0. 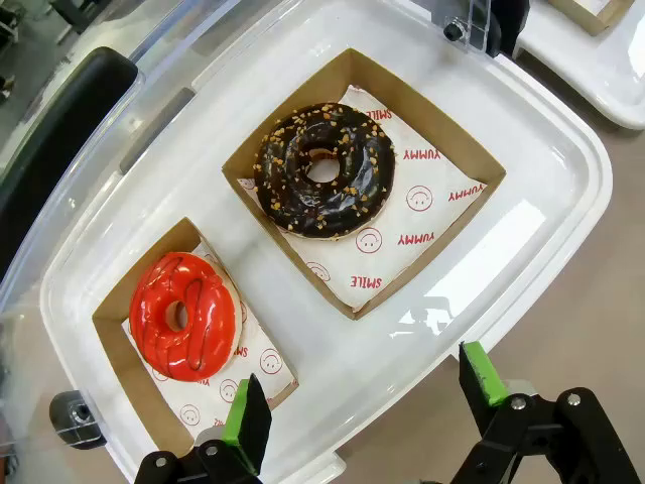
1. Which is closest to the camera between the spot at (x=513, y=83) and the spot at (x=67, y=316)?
spot at (x=513, y=83)
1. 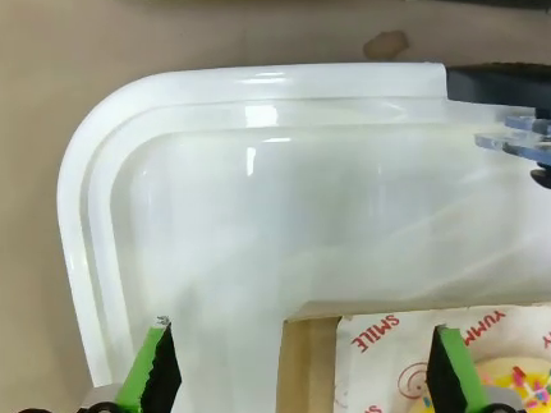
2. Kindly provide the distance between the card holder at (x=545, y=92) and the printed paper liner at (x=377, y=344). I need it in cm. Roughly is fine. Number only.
12
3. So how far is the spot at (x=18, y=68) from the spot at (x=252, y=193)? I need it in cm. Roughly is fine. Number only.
11
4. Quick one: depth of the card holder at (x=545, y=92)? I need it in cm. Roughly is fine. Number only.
9
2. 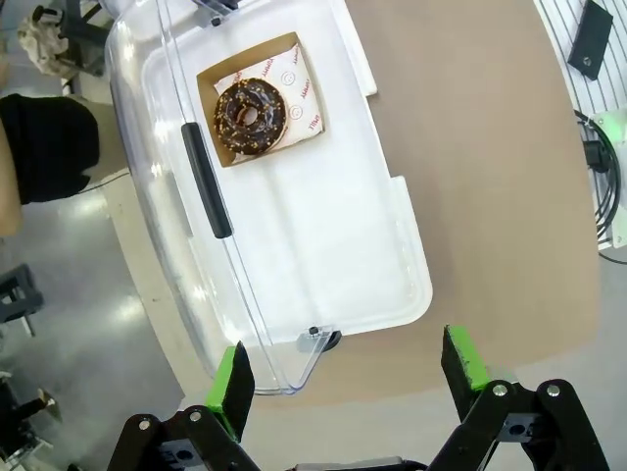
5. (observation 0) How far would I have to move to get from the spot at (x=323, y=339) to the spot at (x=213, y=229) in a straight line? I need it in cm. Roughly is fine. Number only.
11
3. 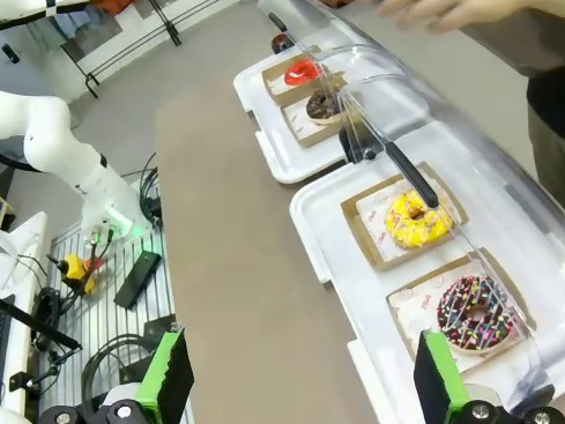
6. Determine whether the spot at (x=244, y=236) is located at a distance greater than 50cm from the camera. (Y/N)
Y
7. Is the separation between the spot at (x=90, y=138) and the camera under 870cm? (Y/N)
Y
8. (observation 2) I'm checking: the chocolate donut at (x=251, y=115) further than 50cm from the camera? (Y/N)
N
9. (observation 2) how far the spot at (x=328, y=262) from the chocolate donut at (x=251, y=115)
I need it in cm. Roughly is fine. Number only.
20
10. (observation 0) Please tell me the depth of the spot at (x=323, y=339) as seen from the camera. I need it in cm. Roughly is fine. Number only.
23
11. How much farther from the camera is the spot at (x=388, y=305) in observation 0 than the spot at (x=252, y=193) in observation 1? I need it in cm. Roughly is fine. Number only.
7
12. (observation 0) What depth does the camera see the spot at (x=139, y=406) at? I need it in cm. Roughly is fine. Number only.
22
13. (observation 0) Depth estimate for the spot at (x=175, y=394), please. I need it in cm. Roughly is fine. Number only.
23
